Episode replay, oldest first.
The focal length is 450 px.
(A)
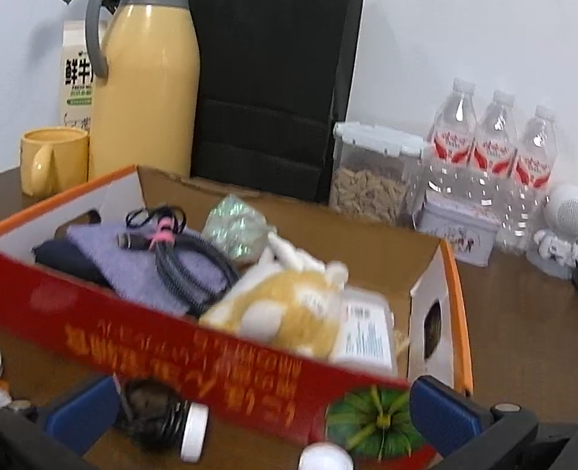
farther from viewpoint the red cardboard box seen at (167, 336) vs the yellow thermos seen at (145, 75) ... The yellow thermos
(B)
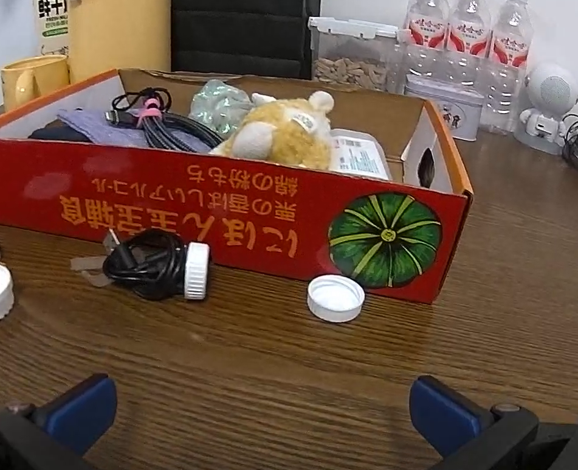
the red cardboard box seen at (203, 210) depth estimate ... 9.7 inches
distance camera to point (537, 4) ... 21.6 inches
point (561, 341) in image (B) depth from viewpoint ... 9.1 inches
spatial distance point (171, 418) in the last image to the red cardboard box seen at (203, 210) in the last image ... 4.5 inches
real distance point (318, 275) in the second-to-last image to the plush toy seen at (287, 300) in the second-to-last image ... 1.0 inches
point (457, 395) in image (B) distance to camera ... 4.4 inches
